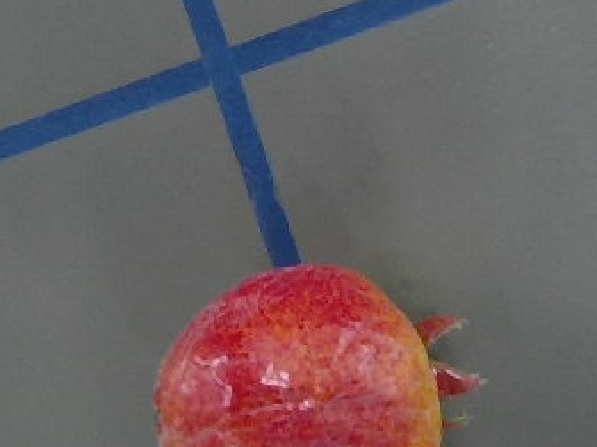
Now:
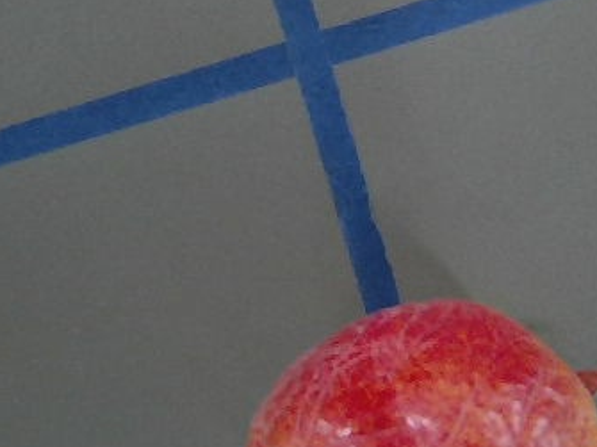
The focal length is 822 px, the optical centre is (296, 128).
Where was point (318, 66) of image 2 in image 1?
[228, 77]
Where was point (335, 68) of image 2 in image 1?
[242, 77]
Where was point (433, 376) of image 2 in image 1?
[272, 323]
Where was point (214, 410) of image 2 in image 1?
[158, 354]
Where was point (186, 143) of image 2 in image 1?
[127, 142]
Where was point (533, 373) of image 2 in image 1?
[357, 319]
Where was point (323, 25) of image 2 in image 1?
[231, 43]
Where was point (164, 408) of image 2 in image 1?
[120, 353]
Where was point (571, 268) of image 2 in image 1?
[437, 235]
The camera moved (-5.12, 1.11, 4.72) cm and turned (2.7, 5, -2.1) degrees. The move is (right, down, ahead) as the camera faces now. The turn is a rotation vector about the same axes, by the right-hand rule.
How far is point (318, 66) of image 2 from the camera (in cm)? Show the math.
Same point in image 1: (228, 77)
Lens distortion: small
Corrected for the turn = (228, 77) rotated by (-2.7, -5, 2.1) degrees = (156, 112)
Parallax in x = 156 − 318 = -162 px
Pixels from centre = 156 − 296 = -140 px
Depth = (focal length × move right − pixels from centre × move ahead) / parallax = (822 × (-5.12) − (-140) × 4.72) / (-162) = (-4208.64 − (-660.8)) / (-162) = -3547.84 / (-162) = 21.9 cm
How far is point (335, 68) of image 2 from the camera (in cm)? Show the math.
Same point in image 1: (242, 77)
Lens distortion: small
Corrected for the turn = (242, 77) rotated by (-2.7, -5, 2.1) degrees = (171, 112)
Parallax in x = 171 − 335 = -164 px
Pixels from centre = 171 − 296 = -125 px
Depth = (focal length × move right − pixels from centre × move ahead) / parallax = (822 × (-5.12) − (-125) × 4.72) / (-164) = (-4208.64 − (-590)) / (-164) = -3618.64 / (-164) = 22.1 cm
